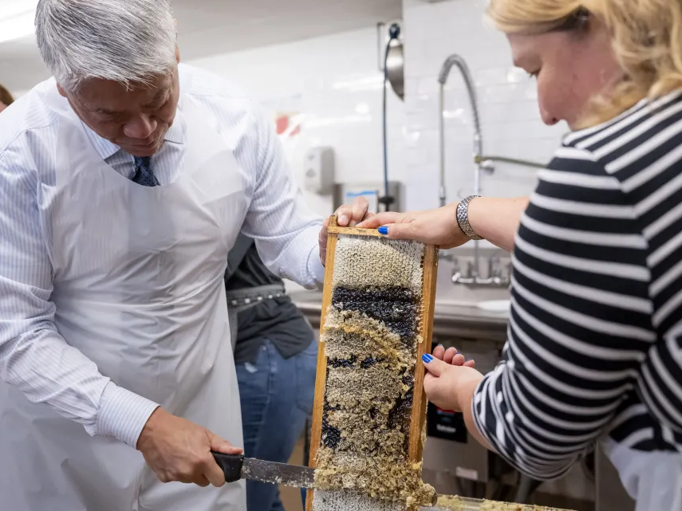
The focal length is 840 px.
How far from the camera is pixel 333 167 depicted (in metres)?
5.08

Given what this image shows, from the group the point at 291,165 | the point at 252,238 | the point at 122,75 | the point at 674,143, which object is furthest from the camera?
the point at 291,165

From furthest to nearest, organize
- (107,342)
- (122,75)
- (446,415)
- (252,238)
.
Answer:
(446,415) > (252,238) > (107,342) > (122,75)

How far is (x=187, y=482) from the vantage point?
1502 mm

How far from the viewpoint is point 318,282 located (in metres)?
1.84

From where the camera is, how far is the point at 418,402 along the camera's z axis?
1373 mm

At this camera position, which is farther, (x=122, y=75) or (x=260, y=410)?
(x=260, y=410)

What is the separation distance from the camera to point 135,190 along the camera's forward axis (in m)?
1.65

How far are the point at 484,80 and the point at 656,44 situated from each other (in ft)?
10.4

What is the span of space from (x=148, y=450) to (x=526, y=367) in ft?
2.67

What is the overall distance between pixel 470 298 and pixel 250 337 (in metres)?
1.66

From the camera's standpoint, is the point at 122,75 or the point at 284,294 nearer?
the point at 122,75

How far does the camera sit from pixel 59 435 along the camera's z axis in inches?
67.9

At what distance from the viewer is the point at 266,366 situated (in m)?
2.33

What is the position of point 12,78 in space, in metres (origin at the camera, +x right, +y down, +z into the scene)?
(-2.48, -1.34, 6.29)

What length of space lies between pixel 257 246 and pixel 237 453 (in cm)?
67

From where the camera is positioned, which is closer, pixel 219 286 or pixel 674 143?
pixel 674 143

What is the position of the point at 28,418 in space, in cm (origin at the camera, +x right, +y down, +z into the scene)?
(-65, 34, 174)

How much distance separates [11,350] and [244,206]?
567 mm

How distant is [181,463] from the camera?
1.43 m

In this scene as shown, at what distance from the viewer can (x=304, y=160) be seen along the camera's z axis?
5.20 m

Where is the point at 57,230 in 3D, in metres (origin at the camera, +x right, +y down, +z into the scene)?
(-0.55, -0.05, 1.62)

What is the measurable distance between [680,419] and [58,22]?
1148 millimetres
